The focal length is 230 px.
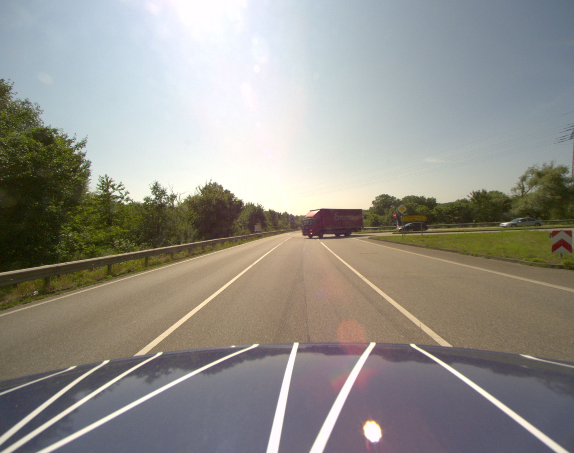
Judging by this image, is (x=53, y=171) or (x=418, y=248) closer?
(x=53, y=171)

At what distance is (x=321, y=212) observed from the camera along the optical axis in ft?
92.2

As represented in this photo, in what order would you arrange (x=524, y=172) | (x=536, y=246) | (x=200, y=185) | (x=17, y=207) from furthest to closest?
1. (x=524, y=172)
2. (x=200, y=185)
3. (x=536, y=246)
4. (x=17, y=207)

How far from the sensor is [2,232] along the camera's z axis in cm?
750

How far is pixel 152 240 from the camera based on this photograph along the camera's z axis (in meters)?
21.4

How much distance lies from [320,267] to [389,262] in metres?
3.03

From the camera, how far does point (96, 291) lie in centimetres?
667

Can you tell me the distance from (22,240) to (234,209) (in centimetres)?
2598

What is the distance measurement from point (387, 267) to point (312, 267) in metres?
2.87

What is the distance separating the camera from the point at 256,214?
46.7 meters

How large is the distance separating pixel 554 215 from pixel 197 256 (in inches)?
2606

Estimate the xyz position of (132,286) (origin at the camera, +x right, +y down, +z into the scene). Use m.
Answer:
(-4.74, 1.83, 7.17)

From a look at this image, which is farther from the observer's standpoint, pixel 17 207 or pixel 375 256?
pixel 375 256

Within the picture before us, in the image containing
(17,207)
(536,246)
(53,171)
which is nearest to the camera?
(17,207)

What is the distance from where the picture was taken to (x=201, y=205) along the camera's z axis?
95.3ft

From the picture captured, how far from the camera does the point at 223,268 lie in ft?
31.5

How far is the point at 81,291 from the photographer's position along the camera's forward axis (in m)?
6.54

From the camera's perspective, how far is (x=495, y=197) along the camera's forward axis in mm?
48200

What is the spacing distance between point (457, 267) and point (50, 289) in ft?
41.6

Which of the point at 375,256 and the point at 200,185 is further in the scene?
the point at 200,185

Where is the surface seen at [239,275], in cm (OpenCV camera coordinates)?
(-165, 174, 809)

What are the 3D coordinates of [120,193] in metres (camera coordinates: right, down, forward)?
(-14.48, -2.84, 20.43)

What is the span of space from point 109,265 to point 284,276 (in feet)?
19.8
